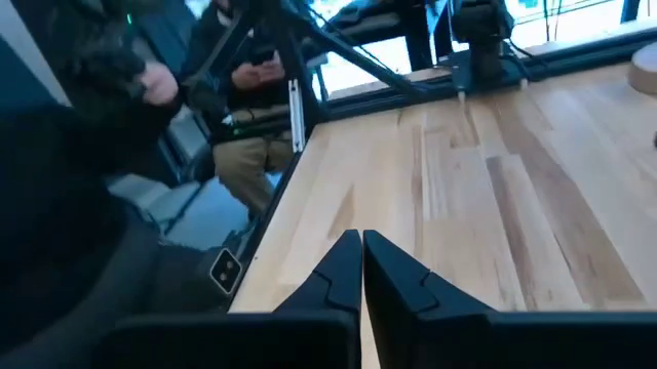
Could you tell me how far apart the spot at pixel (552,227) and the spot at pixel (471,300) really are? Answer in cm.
35.8 cm

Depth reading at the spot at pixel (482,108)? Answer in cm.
59.2 cm

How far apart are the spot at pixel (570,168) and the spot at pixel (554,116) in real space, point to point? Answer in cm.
13.6 cm

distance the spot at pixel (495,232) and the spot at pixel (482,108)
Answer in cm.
30.5 cm

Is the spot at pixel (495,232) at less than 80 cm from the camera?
Yes

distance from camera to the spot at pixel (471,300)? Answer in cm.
6.1 cm

